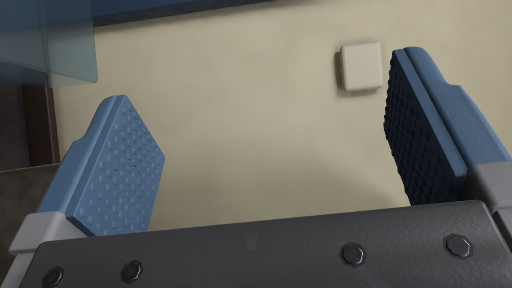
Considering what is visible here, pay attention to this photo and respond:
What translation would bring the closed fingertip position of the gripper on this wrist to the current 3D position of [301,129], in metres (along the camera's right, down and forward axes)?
(0.205, -0.053, 1.384)

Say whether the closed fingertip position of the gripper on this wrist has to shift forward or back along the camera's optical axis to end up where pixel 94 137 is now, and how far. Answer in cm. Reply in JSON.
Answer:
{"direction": "back", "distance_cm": 2.2}

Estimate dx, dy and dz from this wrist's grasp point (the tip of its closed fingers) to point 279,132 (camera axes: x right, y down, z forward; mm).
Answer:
(106, -40, 1399)

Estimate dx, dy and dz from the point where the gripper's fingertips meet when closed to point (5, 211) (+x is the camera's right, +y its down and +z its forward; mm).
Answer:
(-485, 143, 514)

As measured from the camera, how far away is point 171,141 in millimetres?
1607

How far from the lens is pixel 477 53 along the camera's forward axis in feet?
4.58

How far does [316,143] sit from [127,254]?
146.9cm

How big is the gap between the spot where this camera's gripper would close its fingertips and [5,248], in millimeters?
730

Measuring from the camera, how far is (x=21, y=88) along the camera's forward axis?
1.66 metres

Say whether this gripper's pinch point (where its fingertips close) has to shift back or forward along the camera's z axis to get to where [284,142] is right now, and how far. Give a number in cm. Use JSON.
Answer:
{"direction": "forward", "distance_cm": 139.8}

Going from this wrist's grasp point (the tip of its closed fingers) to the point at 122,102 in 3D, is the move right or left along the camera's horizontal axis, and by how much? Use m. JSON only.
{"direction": "left", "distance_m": 0.050}

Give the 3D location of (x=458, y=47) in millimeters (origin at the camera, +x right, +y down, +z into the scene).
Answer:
(853, -406, 1406)

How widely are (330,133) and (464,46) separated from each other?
25.93 inches

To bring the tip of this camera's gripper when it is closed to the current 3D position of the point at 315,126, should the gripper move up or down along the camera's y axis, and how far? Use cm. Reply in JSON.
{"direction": "up", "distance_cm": 6.6}

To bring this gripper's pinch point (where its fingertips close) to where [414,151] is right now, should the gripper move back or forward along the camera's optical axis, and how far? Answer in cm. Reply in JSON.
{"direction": "back", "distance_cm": 3.2}

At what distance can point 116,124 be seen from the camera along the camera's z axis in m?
0.12

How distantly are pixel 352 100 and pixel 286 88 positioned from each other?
0.30m

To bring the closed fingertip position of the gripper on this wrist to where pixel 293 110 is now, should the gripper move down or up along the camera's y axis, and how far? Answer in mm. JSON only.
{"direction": "up", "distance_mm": 140}

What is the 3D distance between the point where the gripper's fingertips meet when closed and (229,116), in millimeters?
1440

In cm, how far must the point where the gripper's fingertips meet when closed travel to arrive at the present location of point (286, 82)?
141.7
